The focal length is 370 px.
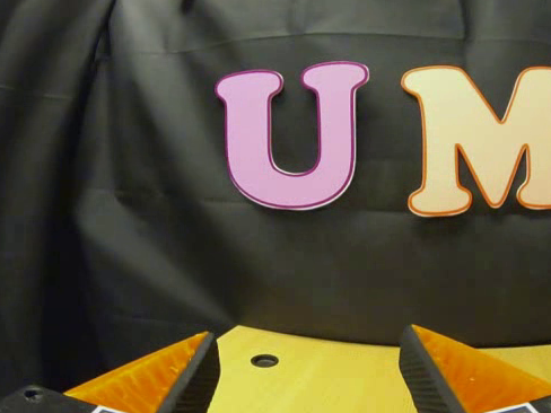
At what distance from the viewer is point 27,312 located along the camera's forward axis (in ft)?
2.059

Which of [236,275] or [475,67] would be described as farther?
[236,275]

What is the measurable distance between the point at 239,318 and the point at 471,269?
50.2 cm

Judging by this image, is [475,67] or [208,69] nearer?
[475,67]

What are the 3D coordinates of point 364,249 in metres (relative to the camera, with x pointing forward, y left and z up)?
(0.643, -0.160, -0.092)

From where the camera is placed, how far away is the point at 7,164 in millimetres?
591

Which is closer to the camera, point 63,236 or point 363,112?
point 363,112

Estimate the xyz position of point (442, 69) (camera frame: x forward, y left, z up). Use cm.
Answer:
(54.9, -29.2, 27.5)

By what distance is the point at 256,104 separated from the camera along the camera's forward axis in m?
0.663

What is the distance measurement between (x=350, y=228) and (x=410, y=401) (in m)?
0.363

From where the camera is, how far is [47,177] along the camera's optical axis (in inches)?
26.88

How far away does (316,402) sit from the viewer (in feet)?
1.634

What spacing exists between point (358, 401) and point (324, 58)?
68.6 centimetres

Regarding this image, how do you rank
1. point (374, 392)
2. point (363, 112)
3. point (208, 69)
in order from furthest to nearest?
point (208, 69) > point (363, 112) > point (374, 392)

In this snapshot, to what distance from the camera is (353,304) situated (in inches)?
26.38

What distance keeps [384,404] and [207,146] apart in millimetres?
630

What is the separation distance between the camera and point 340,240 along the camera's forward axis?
65.4cm

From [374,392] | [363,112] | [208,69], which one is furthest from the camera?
[208,69]

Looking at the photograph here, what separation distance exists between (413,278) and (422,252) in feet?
0.196

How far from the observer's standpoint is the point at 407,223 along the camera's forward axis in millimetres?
610

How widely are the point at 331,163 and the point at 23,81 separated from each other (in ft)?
2.251

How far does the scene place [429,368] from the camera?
0.106m

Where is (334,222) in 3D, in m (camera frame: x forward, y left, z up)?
(0.652, -0.107, -0.035)
